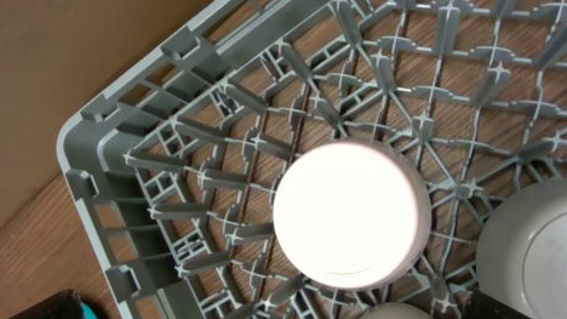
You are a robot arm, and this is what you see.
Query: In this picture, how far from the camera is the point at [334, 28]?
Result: 36.7 cm
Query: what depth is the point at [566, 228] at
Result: 22.2 cm
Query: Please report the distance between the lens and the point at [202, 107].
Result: 40.0 cm
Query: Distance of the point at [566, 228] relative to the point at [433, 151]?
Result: 12.2 cm
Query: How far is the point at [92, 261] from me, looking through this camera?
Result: 44.0 cm
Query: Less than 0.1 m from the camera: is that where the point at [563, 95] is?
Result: No
